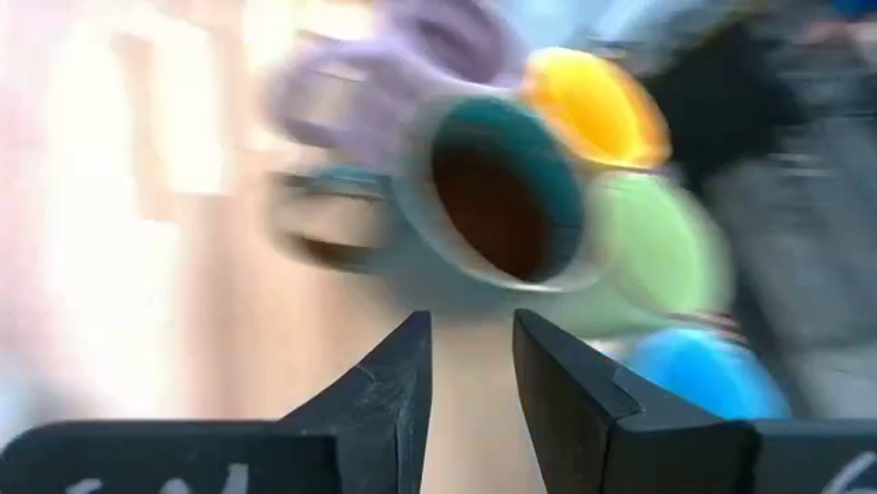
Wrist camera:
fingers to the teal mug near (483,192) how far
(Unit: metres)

0.142

